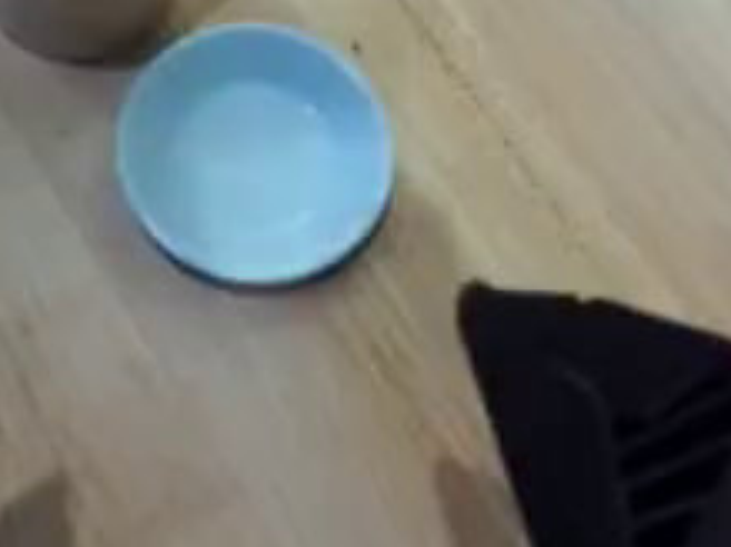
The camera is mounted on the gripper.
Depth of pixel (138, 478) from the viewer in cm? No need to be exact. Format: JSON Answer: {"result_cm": 33}
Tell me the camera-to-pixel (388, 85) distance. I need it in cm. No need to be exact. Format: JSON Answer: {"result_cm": 37}
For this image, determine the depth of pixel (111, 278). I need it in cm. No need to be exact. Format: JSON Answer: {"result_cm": 34}
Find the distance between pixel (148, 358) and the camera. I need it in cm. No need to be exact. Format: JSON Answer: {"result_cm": 33}
